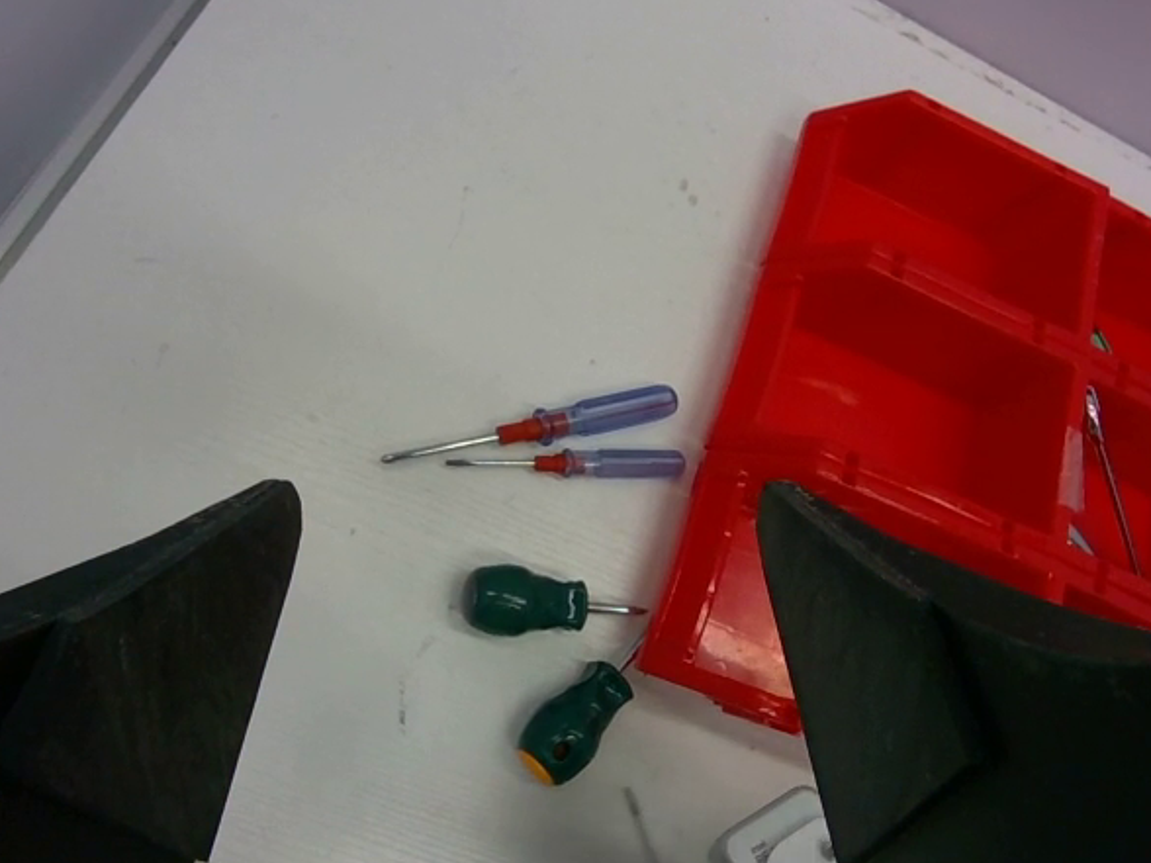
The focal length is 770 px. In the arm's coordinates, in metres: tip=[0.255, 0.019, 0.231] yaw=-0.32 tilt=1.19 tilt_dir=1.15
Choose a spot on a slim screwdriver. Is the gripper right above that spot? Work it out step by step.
Slim screwdriver: at (603, 462)
Spot straight below the gripper: (422, 587)
Offset right in the picture ~ 0.090 m
Offset up in the picture ~ 0.065 m
Picture right, in the arm's axes = (cos(yaw), sin(yaw)) = (cos(-0.32), sin(-0.32)) = (0.949, -0.315)
Picture up, in the arm's axes = (-sin(yaw), cos(yaw)) = (0.315, 0.949)
Move = offset right * picture right + offset up * picture up = 0.090 * (0.949, -0.315) + 0.065 * (0.315, 0.949) = (0.106, 0.033) m
Target = tip + move = (0.255, 0.019) + (0.106, 0.033) = (0.361, 0.052) m
Distance to move = sqrt(0.106**2 + 0.033**2) = 0.111 m
Lined up (within 0.02 m)? 0.111 >= 0.02, so no
